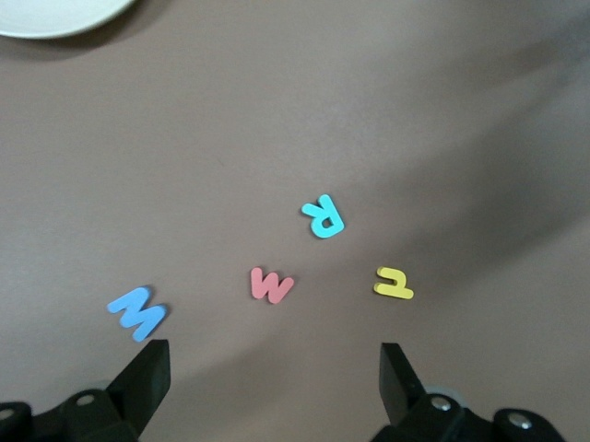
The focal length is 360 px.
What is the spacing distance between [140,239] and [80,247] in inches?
1.79

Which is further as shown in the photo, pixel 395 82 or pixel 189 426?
pixel 395 82

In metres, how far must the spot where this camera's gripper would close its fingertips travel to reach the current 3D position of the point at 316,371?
0.16

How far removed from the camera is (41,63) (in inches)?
10.79

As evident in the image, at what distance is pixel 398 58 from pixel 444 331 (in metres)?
0.25

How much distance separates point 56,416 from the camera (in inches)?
3.98

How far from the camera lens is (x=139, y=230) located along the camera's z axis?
0.935 ft

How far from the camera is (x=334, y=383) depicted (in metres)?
0.31

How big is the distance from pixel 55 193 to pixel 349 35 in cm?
27.6

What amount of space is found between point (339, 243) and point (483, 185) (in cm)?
14.7

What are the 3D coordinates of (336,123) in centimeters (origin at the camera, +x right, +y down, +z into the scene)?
(3.3, -8.7, 30.9)

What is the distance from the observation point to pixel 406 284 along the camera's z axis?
31.8 cm

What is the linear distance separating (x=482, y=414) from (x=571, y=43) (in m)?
0.36

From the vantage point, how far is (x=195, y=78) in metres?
0.29

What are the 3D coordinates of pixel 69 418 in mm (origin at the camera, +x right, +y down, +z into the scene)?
(-62, 53, 97)

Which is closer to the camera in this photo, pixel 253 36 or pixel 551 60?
pixel 253 36

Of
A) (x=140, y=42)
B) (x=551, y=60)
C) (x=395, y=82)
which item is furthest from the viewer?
(x=551, y=60)

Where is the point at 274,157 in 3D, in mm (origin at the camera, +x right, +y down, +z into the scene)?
(-20, -56, 301)

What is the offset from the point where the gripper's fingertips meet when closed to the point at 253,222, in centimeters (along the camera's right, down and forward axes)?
(-2.7, -6.4, 13.4)

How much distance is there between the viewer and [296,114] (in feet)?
1.00

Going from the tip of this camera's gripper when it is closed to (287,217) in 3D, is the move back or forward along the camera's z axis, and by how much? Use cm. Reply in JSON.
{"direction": "forward", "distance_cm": 13.8}

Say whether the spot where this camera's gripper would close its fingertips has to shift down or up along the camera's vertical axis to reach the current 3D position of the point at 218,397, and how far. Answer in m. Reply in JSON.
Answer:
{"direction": "down", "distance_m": 0.080}

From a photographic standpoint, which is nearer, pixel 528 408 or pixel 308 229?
pixel 308 229

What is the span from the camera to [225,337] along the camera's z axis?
11.59 inches

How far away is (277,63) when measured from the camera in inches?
11.86

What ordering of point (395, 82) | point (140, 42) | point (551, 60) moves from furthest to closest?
point (551, 60) > point (395, 82) > point (140, 42)

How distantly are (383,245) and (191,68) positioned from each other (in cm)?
22.0
